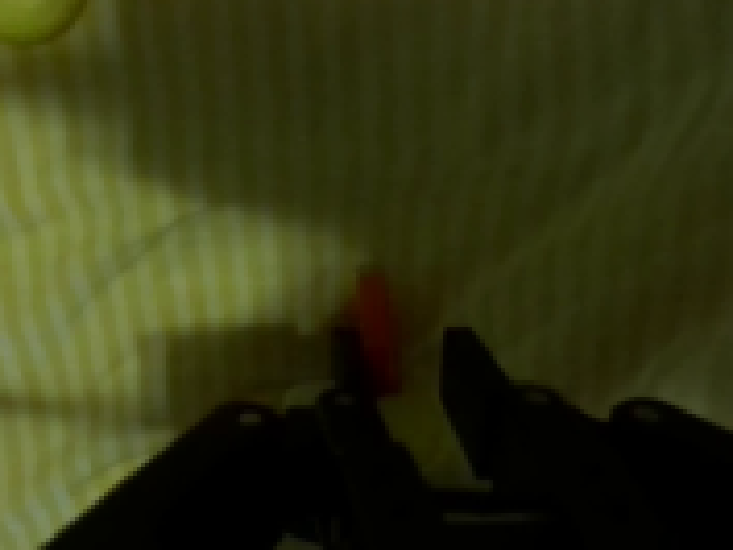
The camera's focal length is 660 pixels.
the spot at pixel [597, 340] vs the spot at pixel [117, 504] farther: the spot at pixel [597, 340]
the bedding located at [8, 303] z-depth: 15.7 centimetres
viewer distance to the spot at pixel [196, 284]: 16.2 centimetres
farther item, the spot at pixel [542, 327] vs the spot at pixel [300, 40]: the spot at pixel [542, 327]
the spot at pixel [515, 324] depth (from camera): 17.9 centimetres
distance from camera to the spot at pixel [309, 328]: 17.2 centimetres
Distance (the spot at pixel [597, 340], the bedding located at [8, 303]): 15.3 centimetres
